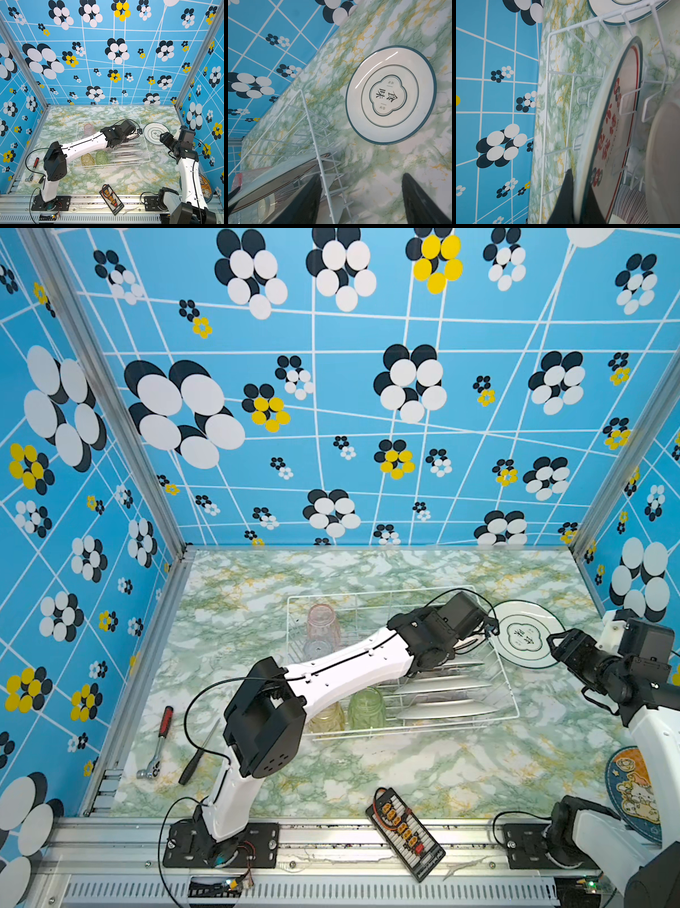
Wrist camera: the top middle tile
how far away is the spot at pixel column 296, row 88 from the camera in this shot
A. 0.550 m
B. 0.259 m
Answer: A
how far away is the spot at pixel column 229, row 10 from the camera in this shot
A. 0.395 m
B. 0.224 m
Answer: A
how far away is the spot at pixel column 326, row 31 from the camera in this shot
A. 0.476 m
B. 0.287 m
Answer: A
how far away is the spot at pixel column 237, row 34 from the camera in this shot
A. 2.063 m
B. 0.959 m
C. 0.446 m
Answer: C
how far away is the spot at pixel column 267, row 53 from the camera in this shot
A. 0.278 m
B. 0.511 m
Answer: B
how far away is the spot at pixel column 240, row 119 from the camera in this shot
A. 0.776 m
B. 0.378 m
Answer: A
